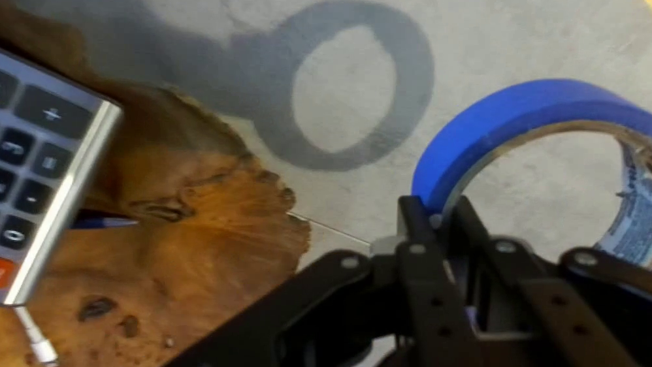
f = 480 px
Input: Is the blue tape @ (500, 115) more than 0.1 m from where the picture was taken? True or false?
Output: true
Input: Which is closer to where the photo was taken from, the point at (17, 255) or the brown wooden bowl @ (213, 233)? Tell me briefly.
Output: the point at (17, 255)
Input: Tell me the distance from the viewpoint to the point at (512, 217). No need to be exact. Tell me briefly.
Output: It's roughly 0.36 m from the lens.
Input: Estimate depth: the point at (522, 352). No need to be exact. Tell me briefly.
Output: I'd say 0.09 m.
